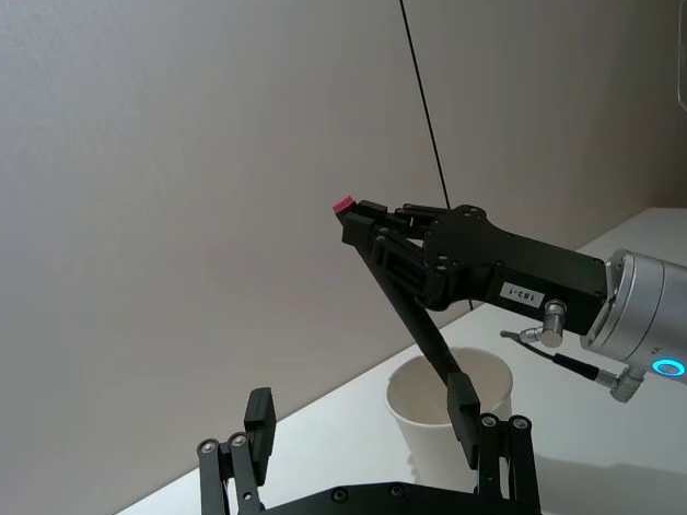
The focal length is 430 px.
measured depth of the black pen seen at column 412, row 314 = 27.2cm
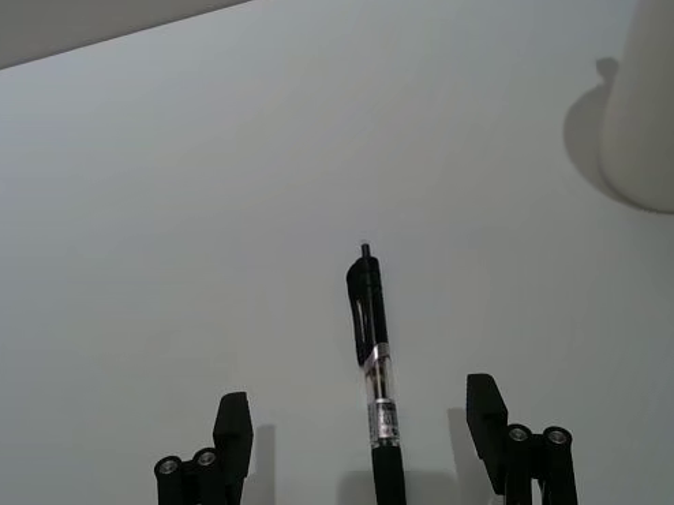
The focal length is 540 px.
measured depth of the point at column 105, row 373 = 24.5cm
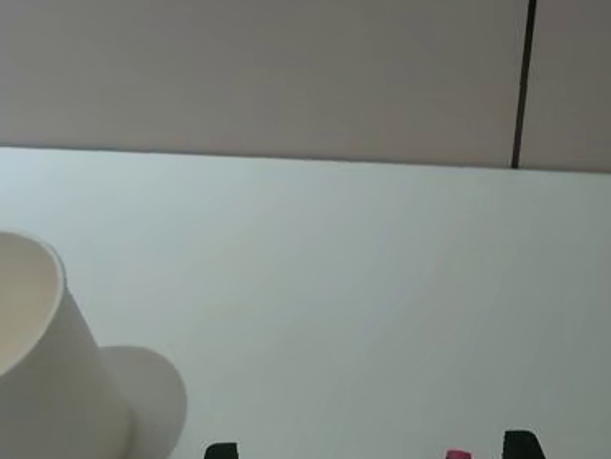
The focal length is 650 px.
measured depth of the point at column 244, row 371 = 37.1cm
